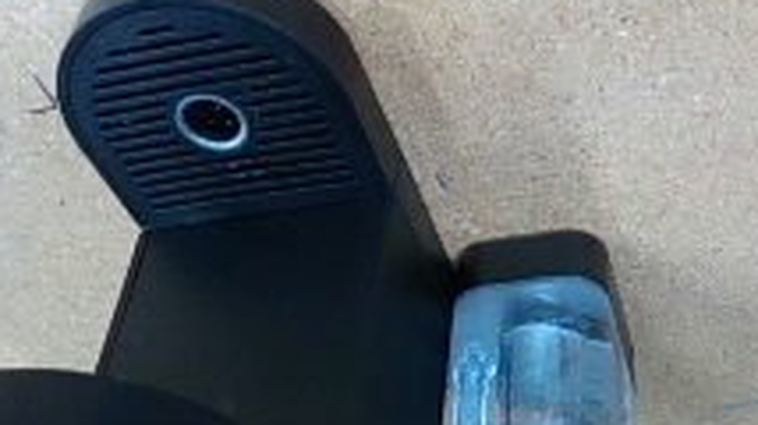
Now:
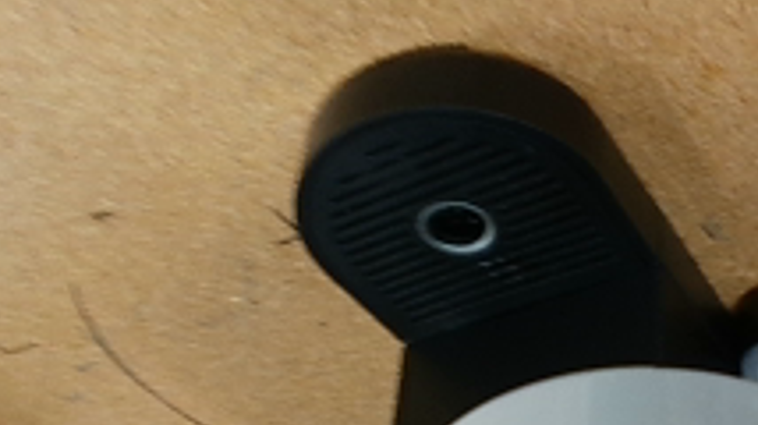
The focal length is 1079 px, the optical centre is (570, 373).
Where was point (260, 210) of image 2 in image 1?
[21, 74]
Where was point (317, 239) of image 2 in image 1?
[74, 107]
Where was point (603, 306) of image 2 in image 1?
[337, 221]
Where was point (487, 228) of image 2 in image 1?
[241, 129]
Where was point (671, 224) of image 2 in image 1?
[409, 168]
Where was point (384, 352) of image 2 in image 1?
[119, 244]
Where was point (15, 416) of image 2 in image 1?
out of view
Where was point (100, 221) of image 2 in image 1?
out of view
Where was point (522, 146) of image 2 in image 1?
[284, 57]
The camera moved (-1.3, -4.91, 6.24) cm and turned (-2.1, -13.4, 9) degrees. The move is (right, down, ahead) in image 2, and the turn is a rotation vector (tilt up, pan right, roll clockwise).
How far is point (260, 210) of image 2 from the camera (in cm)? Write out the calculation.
Match in image 1: (21, 74)
Lens distortion: small
Corrected for the turn = (21, 74) rotated by (2.1, 13.4, -9) degrees = (267, 123)
Parallax in y = 123 − 210 = -87 px
Pixels from centre = 123 − 373 = -250 px
Depth = (focal length × move down − pixels from centre × move ahead) / parallax = (1079 × (-4.91) − (-250) × 6.24) / (-87) = (-5297.89 − (-1560)) / (-87) = -3737.89 / (-87) = 43.0 cm
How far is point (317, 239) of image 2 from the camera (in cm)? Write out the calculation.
Match in image 1: (74, 107)
Lens distortion: small
Corrected for the turn = (74, 107) rotated by (2.1, 13.4, -9) degrees = (316, 144)
Parallax in y = 144 − 239 = -95 px
Pixels from centre = 144 − 373 = -229 px
Depth = (focal length × move down − pixels from centre × move ahead) / parallax = (1079 × (-4.91) − (-229) × 6.24) / (-95) = (-5297.89 − (-1428.96)) / (-95) = -3868.93 / (-95) = 40.7 cm
